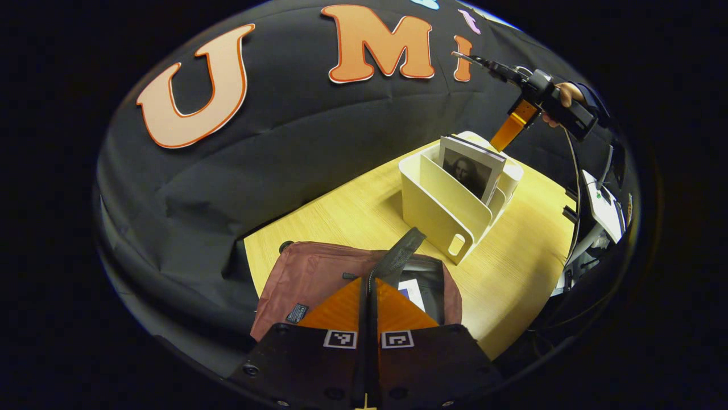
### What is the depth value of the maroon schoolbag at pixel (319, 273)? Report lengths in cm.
About 31.5cm

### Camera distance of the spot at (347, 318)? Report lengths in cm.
About 8.4cm

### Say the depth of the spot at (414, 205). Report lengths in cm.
About 41.7cm

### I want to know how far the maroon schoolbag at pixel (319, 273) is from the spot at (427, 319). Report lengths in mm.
About 273mm

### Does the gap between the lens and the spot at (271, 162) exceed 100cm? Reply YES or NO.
NO

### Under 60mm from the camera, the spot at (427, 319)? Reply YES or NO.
NO

